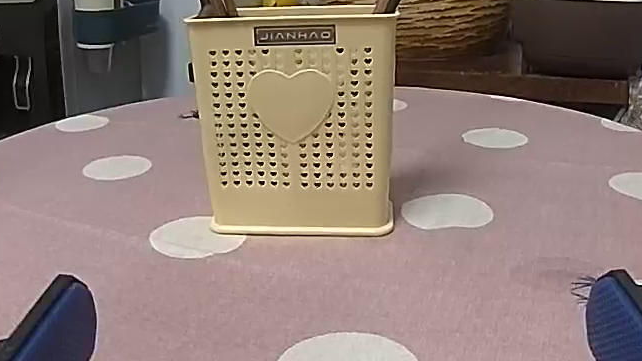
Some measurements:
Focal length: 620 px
For a two-finger grasp, how wide is the cream perforated utensil holder?
Maybe 13 centimetres.
Determine the distance from the cream perforated utensil holder at (291, 86) to the brown chopstick at (386, 5).
~8 centimetres
Give me the range from the camera to the cream perforated utensil holder.
It's about 40 centimetres away.
Guess how far the brown chopstick at (386, 5) is from the lens.
Its depth is about 41 centimetres.
